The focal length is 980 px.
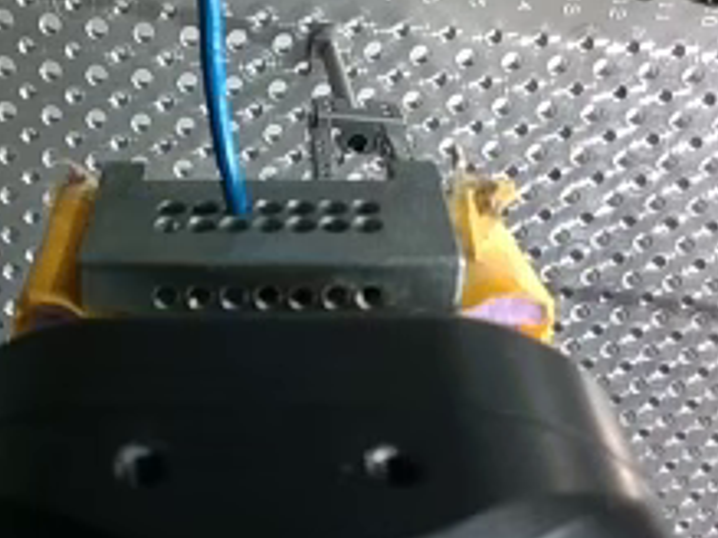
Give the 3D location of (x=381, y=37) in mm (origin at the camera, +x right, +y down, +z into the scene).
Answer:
(9, -99, 429)

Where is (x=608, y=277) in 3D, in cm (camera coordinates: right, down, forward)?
(12.0, 0.4, 49.8)

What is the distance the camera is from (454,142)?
0.46m

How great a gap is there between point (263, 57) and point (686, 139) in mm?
195

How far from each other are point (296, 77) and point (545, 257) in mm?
151

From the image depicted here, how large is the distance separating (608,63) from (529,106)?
0.04 meters

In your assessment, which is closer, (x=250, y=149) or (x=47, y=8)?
(x=47, y=8)

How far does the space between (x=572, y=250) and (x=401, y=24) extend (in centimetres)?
14.0

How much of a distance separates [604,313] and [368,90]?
0.552ft

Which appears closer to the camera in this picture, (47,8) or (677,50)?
(47,8)

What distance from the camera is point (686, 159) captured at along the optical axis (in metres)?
0.47

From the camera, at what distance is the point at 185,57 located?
0.42m

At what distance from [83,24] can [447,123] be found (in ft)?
0.54

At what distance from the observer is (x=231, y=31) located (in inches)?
16.53

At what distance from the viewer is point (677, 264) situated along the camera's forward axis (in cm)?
49.8

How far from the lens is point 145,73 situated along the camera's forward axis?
426mm

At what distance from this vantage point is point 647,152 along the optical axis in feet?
1.54

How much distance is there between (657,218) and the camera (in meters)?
0.48

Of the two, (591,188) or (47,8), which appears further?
(591,188)

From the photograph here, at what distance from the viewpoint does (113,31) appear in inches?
16.27

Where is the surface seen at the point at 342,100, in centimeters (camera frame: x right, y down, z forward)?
(-0.6, -6.2, 36.3)
